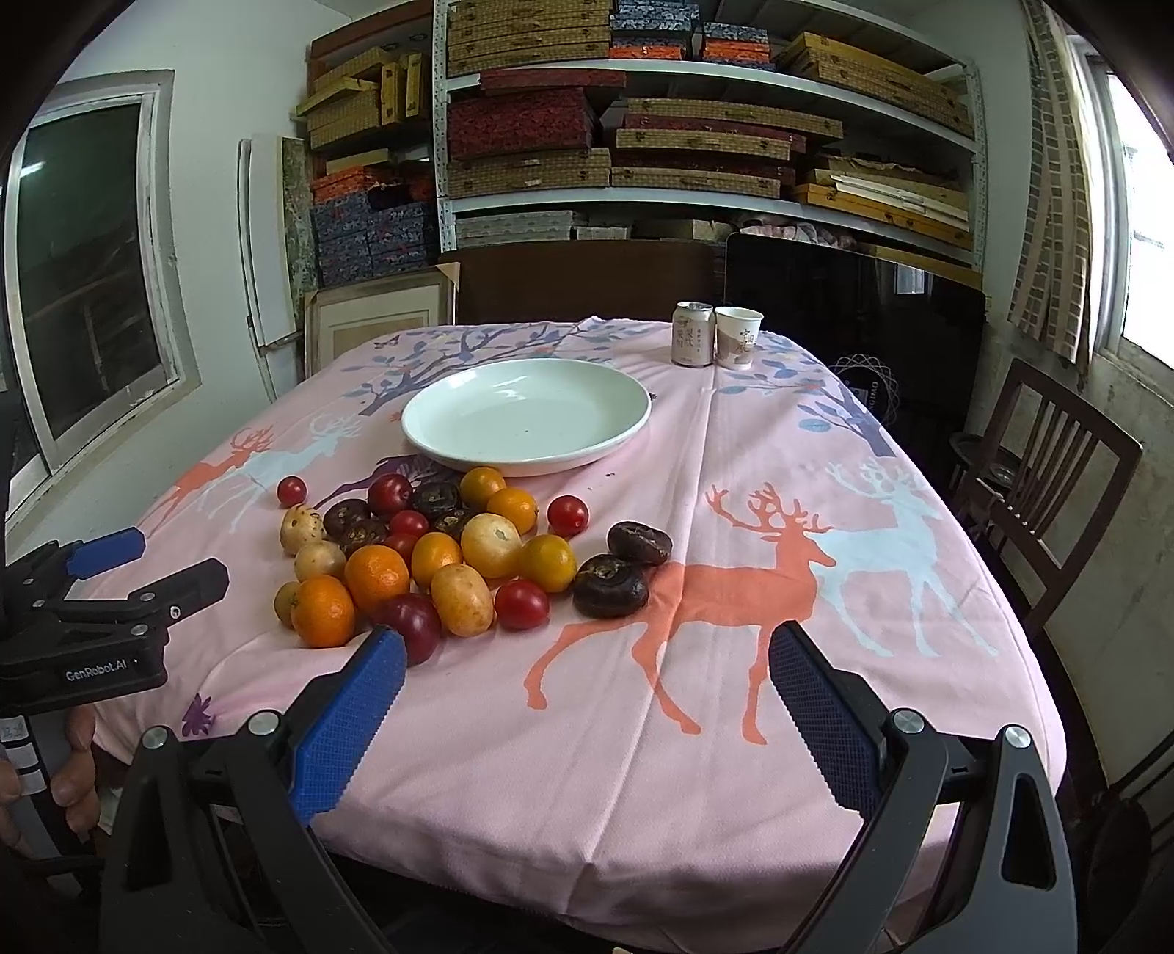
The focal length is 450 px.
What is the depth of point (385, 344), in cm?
80.6
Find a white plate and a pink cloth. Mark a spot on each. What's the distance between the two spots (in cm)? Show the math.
White plate: at (532, 415), depth: about 48.7 cm
Pink cloth: at (682, 820), depth: about 15.4 cm
Offset across the image: about 25.0 cm
Depth offset = 48.7 - 15.4 = 33.3 cm
Straight-line distance = sqrt(offset across the image^2 + depth offset^2) = sqrt(25.0^2 + 33.3^2) = 41.6 cm
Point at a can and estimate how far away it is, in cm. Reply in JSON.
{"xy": [695, 316], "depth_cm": 59.9}
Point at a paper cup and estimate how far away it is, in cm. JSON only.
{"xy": [739, 326], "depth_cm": 58.4}
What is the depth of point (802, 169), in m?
1.11
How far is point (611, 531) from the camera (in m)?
0.30
